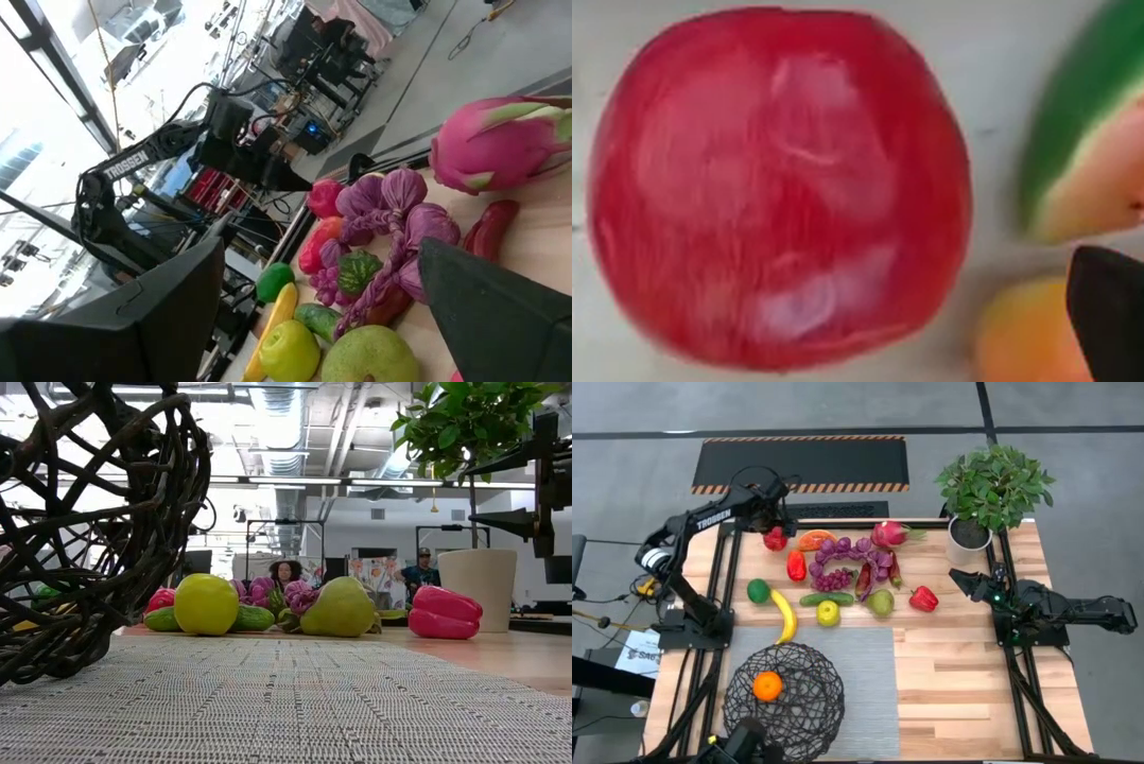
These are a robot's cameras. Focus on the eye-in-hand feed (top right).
* **the red apple located at [781, 185] width across (inches):** 2.9
* **viewer distance to the red apple located at [781, 185] (inches):** 5.1
